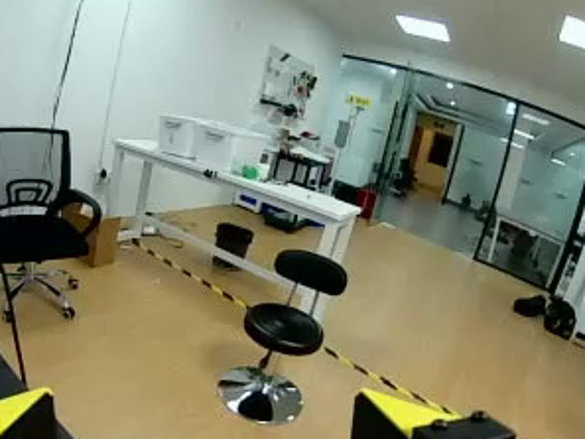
- What depth does the camera see the point at (154,274) at?
- 2.49 m
- Could you check if the point at (170,105) is closer to the camera than 7 m?
- yes
- If I'm looking through this camera, how far away is the point at (408,0)?
- 3.88 m
- Compare the point at (530,290) with the point at (540,321): which one is closer to the camera?
- the point at (540,321)
- What's the depth to the point at (48,274)?
- 2.02 m
- What's the distance between the point at (408,0) and the point at (530,290)?
- 3.78 m
- Let me know whether the point at (454,306) is farther from the camera than 5 m.
- no
